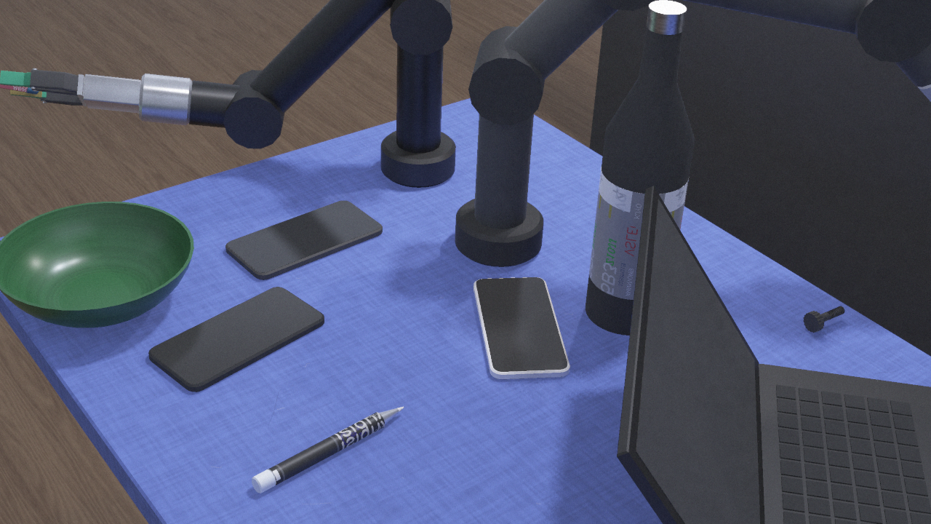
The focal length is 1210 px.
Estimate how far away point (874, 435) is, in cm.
98.6
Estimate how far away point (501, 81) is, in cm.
108.5
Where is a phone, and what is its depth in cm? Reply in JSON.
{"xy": [302, 239], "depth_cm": 120.4}
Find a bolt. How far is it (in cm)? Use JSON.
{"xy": [818, 319], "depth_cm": 111.0}
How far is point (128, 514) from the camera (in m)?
1.816
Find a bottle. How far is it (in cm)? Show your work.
Pixel: (638, 165)
Edges: (601, 162), (689, 173)
Size in the image = √((689 − 601)² + (173 − 162)²) = 89 px
Actual size ≈ 7.4 cm
Distance = focal length × actual size / size in the image = 1210 × 7.4 / 89 = 100.6 cm
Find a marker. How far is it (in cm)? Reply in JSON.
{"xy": [321, 450], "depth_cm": 94.7}
